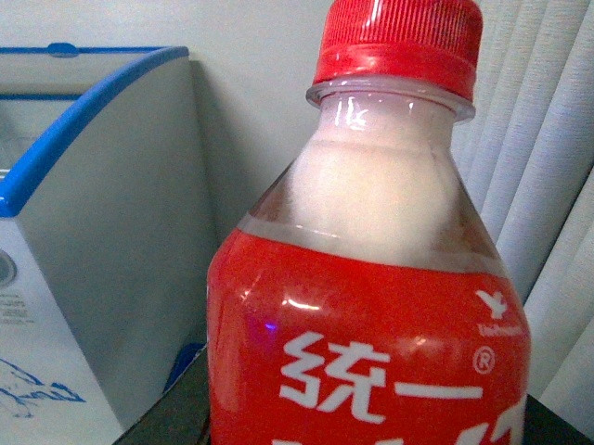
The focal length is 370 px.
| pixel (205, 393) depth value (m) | 0.070 |
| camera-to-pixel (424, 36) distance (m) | 0.061 |
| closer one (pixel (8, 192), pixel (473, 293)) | pixel (473, 293) |
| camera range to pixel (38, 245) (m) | 0.359 |
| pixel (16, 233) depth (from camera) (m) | 0.339 |
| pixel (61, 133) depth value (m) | 0.385 |
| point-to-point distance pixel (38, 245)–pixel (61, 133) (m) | 0.119 |
